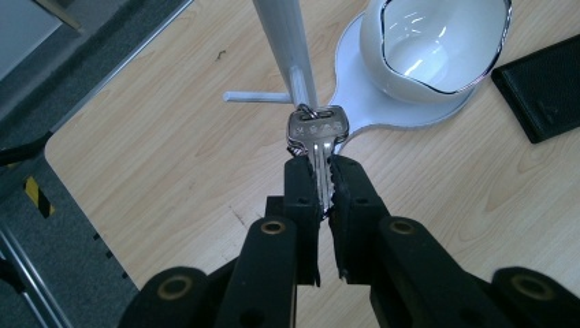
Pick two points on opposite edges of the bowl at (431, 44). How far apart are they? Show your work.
Physical size ≈ 12.9 cm
Opposite edges: (361, 51), (499, 51)
Apparent size = 499 − 361 = 138 px
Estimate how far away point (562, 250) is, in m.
0.298
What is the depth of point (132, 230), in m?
0.372
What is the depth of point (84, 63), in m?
1.163
